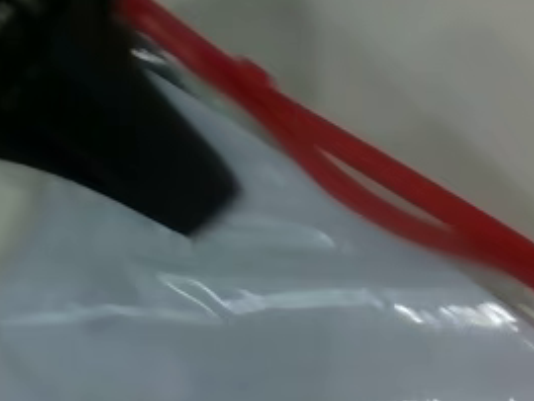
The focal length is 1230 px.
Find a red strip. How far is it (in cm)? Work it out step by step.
Position in the image: (460, 229)
Opposite edges: (423, 243), (454, 196)
Span in the image = sqrt((454 - 423)**2 + (243 - 196)**2) = 56 px
Real span ~ 1.5 cm
Distance from the camera = focal length * real span / span in the image = 1230 * 1.5 / 56 = 32.9 cm
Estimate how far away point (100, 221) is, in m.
0.383
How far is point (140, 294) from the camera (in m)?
0.364
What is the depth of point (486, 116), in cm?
34.6
